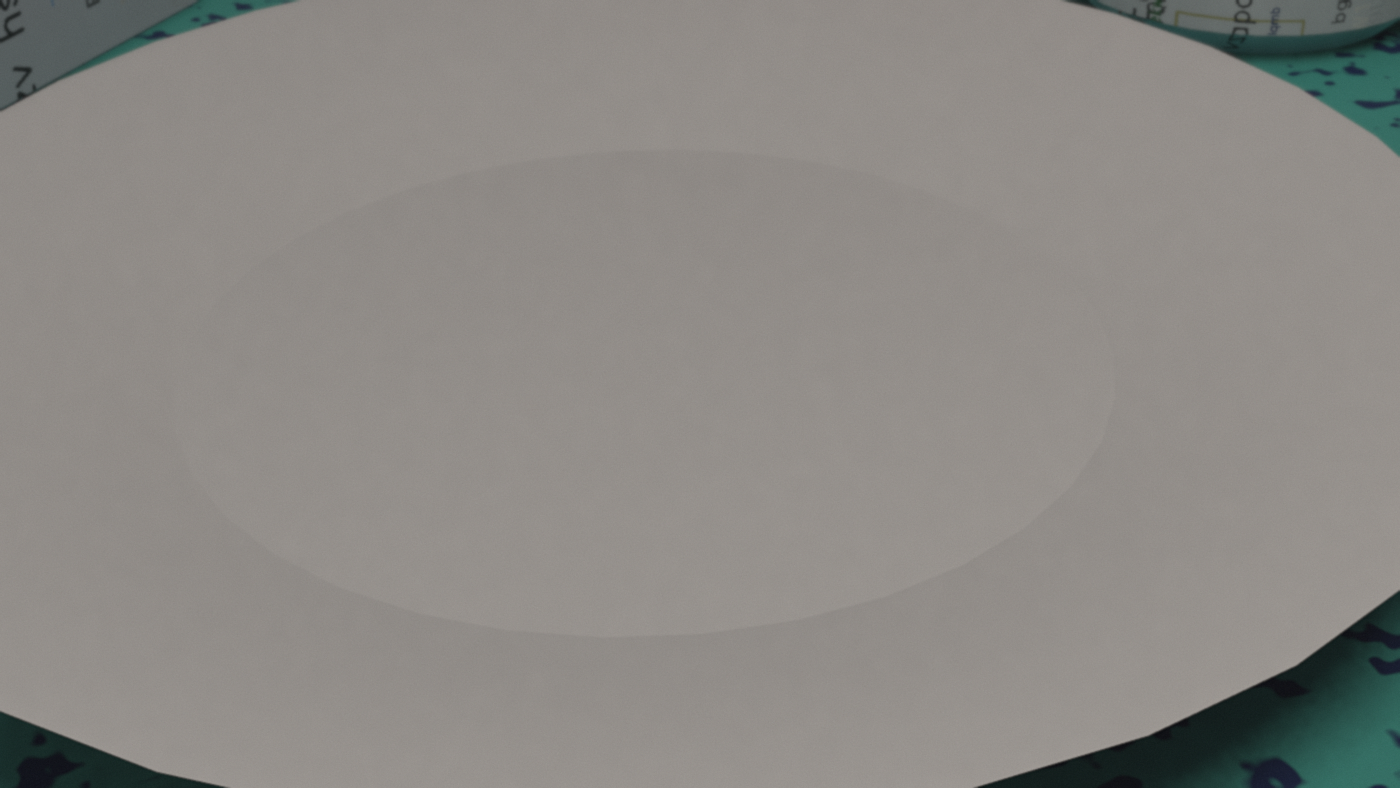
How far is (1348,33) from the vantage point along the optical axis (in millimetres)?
390

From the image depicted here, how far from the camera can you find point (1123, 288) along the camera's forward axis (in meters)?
0.311

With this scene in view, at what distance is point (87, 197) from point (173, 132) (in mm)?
22

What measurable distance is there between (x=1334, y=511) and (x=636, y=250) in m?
0.119

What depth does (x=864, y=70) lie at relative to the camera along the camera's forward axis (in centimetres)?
36.3

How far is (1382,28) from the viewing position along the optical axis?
397 mm

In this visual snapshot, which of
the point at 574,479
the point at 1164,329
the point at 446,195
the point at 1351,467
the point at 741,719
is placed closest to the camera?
the point at 741,719

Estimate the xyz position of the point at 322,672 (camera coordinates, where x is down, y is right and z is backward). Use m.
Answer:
(0.029, -0.040, -0.232)

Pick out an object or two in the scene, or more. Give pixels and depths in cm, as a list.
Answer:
- plate (681, 392): 29.2 cm

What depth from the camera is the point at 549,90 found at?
0.364 m

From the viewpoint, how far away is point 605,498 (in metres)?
0.272

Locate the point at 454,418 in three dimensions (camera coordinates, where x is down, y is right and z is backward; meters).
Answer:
(0.003, -0.032, -0.288)

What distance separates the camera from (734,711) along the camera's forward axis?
224 millimetres

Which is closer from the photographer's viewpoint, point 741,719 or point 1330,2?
point 741,719

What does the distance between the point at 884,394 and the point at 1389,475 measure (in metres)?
0.068

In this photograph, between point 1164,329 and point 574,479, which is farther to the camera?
point 1164,329

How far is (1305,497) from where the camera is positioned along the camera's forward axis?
25.1 centimetres

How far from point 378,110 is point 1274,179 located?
0.141 m
